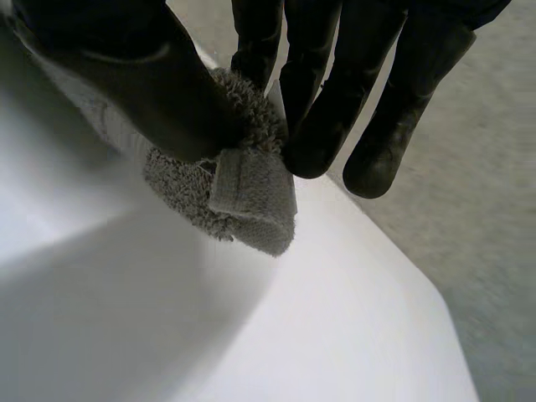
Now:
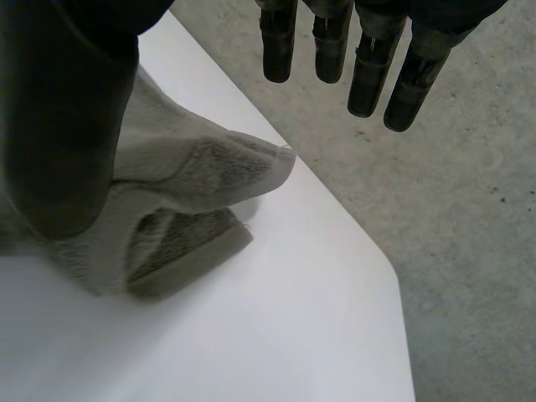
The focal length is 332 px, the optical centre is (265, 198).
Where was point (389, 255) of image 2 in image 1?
[434, 282]
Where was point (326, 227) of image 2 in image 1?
[372, 250]
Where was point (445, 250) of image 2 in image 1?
[492, 274]
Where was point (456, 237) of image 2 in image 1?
[500, 260]
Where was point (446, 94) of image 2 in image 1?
[474, 125]
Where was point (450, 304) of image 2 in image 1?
[504, 332]
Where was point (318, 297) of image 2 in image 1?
[375, 307]
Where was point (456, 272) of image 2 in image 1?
[505, 297]
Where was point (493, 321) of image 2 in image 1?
out of view
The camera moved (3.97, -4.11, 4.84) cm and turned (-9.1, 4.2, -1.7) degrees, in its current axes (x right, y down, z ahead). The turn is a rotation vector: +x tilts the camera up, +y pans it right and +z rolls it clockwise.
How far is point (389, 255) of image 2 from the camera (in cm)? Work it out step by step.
Match in image 1: (434, 282)
Lens distortion: small
With the camera's turn undone = (434, 282) rotated by (9.1, -4.2, 1.7) degrees = (399, 230)
Disparity in y = 230 - 255 = -25 px
Pixels from centre = 230 - 198 = 32 px
Depth = (focal length * move down - pixels from centre * move ahead) / disparity = (332 * (-4.11) - 32 * 4.84) / (-25) = (-1364.52 - 154.88) / (-25) = -1519.4 / (-25) = 60.8 cm
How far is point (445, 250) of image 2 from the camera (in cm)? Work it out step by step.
Match in image 1: (492, 274)
Lens distortion: small
With the camera's turn undone = (492, 274) rotated by (9.1, -4.2, 1.7) degrees = (452, 224)
Disparity in y = 224 - 250 = -26 px
Pixels from centre = 224 - 198 = 26 px
Depth = (focal length * move down - pixels from centre * move ahead) / disparity = (332 * (-4.11) - 26 * 4.84) / (-26) = (-1364.52 - 125.84) / (-26) = -1490.36 / (-26) = 57.3 cm
